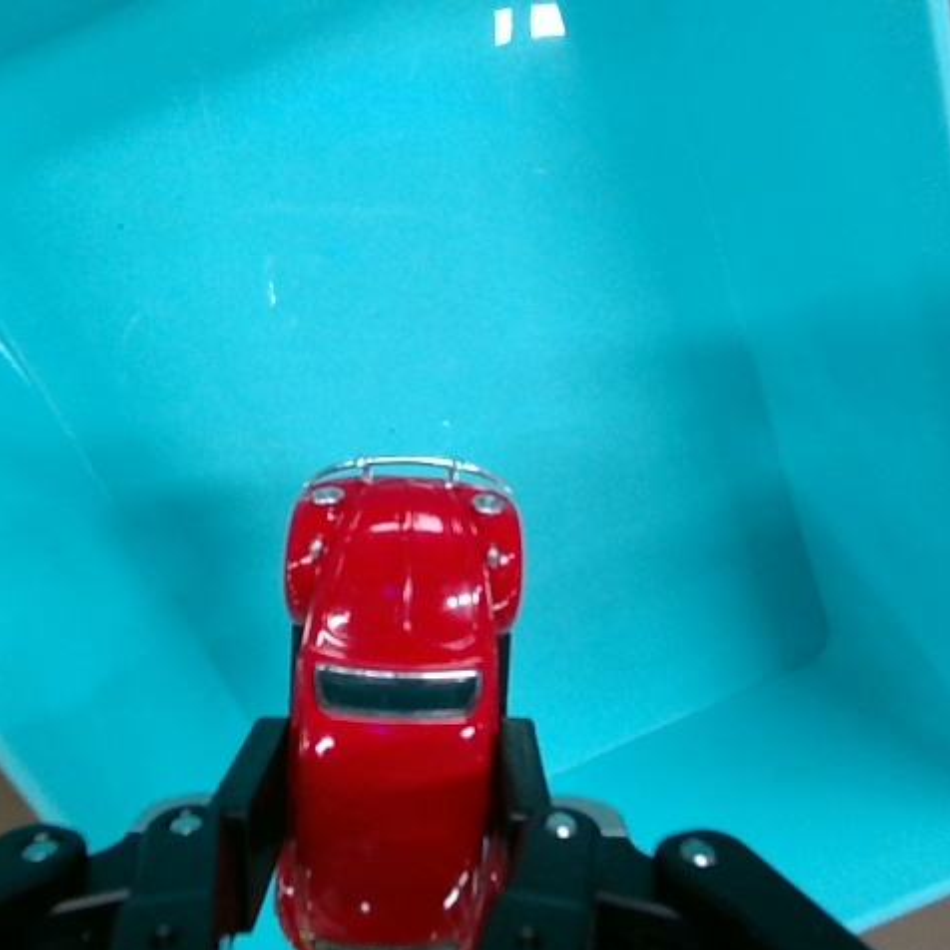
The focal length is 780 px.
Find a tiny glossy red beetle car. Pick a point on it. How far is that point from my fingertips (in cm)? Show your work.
Where the fingertips would meet: at (396, 763), depth: about 16.4 cm
Tiny glossy red beetle car: at (406, 547), depth: about 13.7 cm
Forward = object depth - fingertip depth = 13.7 - 16.4 = -2.7 cm
Right of the fingertips: about 0.3 cm
Down from the fingertips: about -4.8 cm
Straight-line distance = sqrt(forward^2 + right^2 + down^2) = sqrt((-2.7)^2 + 0.3^2 + (-4.8)^2) = 5.5 cm
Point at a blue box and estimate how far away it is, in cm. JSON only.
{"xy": [152, 260], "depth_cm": 23.5}
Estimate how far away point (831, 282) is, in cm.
21.7
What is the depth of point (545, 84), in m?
0.237
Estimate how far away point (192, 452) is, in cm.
25.4
